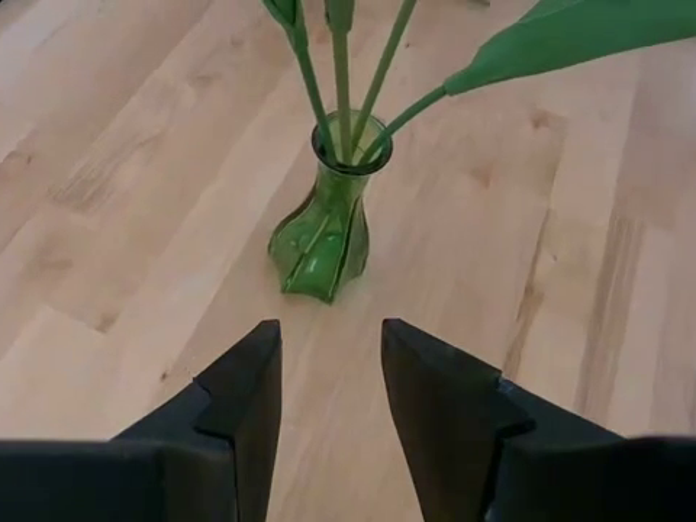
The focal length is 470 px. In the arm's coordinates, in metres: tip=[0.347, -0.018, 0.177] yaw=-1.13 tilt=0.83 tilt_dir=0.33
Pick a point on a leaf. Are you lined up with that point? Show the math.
Leaf: pixel (569, 31)
Spot straight below the gripper: (266, 443)
Offset right in the image ≈ 0.074 m
Offset up in the image ≈ 0.094 m
Image right, in the arm's axes = (cos(yaw), sin(yaw)) = (cos(-1.13), sin(-1.13)) = (0.427, -0.904)
Image up, in the arm's axes = (-sin(yaw), cos(yaw)) = (0.904, 0.427)
Move = offset right × image right + offset up × image up = 0.074 × (0.427, -0.904) + 0.094 × (0.904, 0.427) = (0.117, -0.027) m
New position = tip + move = (0.347, -0.018) + (0.117, -0.027) = (0.464, -0.045) m
Length of the move = √(0.117² + (-0.027)²) = 0.120 m
Lined up (within 0.02 m)? 0.120 ≥ 0.02, so no
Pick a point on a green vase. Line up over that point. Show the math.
Green vase: pixel (318, 245)
Spot straight below the gripper: (266, 443)
Offset right in the image ≈ 0.024 m
Offset up in the image ≈ 0.102 m
Image right, in the arm's axes = (cos(yaw), sin(yaw)) = (cos(-1.13), sin(-1.13)) = (0.427, -0.904)
Image up, in the arm's axes = (-sin(yaw), cos(yaw)) = (0.904, 0.427)
Move = offset right × image right + offset up × image up = 0.024 × (0.427, -0.904) + 0.102 × (0.904, 0.427) = (0.102, 0.022) m
New position = tip + move = (0.347, -0.018) + (0.102, 0.022) = (0.449, 0.004) m
Length of the move = √(0.102² + 0.022²) = 0.104 m
Lined up before the move (within 0.02 m)? 0.104 ≥ 0.02, so no
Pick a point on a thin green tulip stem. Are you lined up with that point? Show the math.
Thin green tulip stem: pixel (360, 128)
Spot straight below the gripper: (266, 443)
Offset right in the image ≈ 0.029 m
Offset up in the image ≈ 0.115 m
Image right, in the arm's axes = (cos(yaw), sin(yaw)) = (cos(-1.13), sin(-1.13)) = (0.427, -0.904)
Image up, in the arm's axes = (-sin(yaw), cos(yaw)) = (0.904, 0.427)
Move = offset right × image right + offset up × image up = 0.029 × (0.427, -0.904) + 0.115 × (0.904, 0.427) = (0.116, 0.023) m
New position = tip + move = (0.347, -0.018) + (0.116, 0.023) = (0.463, 0.005) m
Length of the move = √(0.116² + 0.023²) = 0.118 m
Lined up (within 0.02 m)? 0.118 ≥ 0.02, so no
